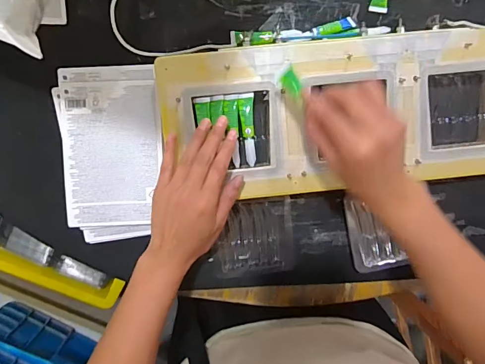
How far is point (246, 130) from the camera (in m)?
0.451
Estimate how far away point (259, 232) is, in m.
0.493
